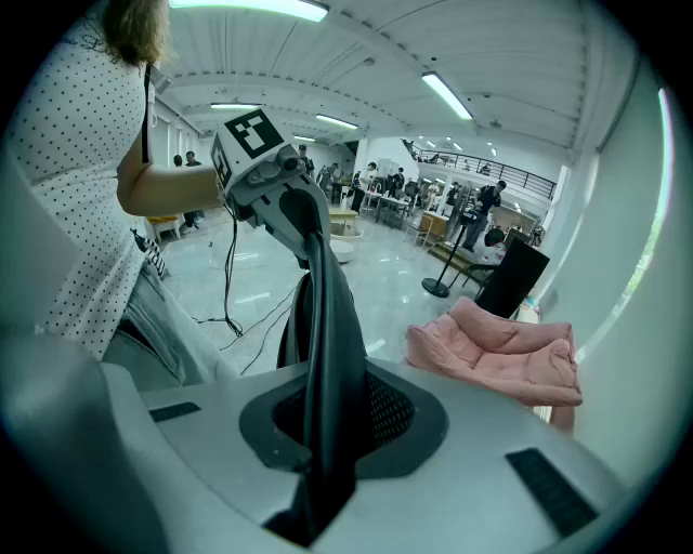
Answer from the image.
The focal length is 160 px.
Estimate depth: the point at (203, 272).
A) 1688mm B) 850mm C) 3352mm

A) 1688mm

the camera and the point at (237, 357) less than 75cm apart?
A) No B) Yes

A) No

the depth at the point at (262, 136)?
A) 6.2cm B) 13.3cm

B) 13.3cm

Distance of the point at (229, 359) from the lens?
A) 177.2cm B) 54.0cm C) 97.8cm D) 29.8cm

C) 97.8cm

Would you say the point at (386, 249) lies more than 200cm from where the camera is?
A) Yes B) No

A) Yes

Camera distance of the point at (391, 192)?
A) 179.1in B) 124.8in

A) 179.1in

